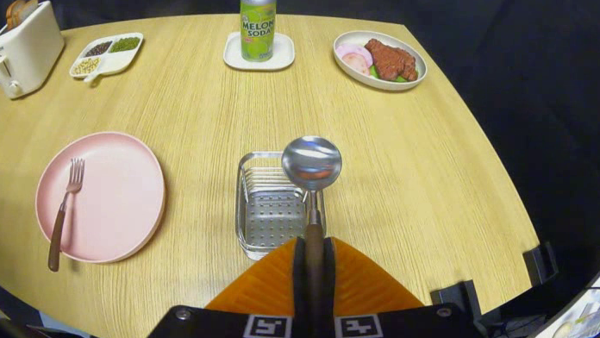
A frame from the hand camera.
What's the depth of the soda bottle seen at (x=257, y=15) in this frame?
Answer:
around 14.8 inches
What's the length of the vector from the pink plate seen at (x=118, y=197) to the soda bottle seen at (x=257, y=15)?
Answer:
around 14.3 inches
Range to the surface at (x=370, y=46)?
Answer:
around 19.9 inches
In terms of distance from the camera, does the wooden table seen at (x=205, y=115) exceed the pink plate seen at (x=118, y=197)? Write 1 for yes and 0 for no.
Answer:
1
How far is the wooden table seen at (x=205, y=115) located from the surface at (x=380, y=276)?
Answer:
around 14.3 inches
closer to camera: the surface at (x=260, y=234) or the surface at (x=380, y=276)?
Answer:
the surface at (x=380, y=276)
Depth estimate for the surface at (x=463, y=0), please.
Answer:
around 22.3 inches
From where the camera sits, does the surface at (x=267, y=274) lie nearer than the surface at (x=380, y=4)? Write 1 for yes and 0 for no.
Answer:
1
